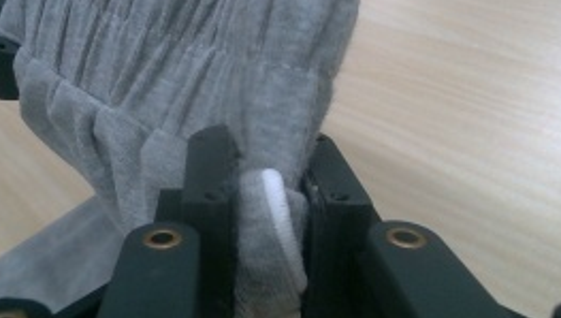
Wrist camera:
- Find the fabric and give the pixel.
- <188, 58>
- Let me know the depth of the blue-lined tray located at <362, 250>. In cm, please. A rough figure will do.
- I'd need a view that shows the blue-lined tray, and this one doesn't.
